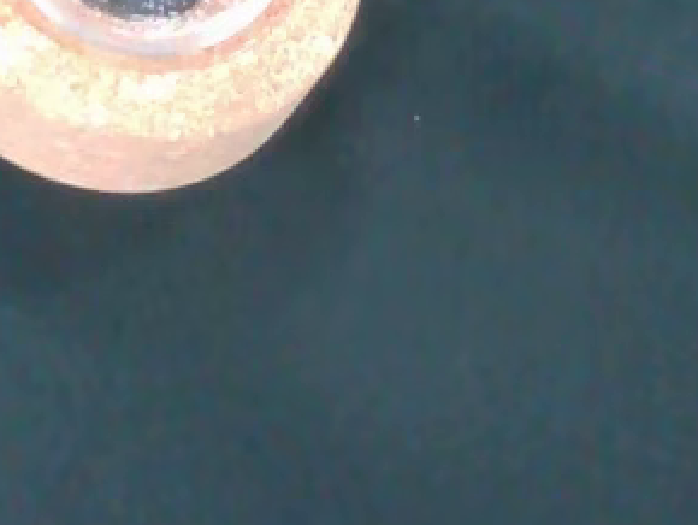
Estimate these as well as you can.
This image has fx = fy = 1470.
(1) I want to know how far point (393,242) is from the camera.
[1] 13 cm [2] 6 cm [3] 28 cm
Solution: 3
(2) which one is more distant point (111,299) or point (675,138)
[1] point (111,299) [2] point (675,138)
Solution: 2
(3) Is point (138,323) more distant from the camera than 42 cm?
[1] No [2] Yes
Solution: 1
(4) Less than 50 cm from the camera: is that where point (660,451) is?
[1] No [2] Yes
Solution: 2
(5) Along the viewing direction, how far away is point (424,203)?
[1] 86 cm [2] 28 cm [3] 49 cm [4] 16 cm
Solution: 2
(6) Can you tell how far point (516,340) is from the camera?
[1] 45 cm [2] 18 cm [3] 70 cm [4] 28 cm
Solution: 4
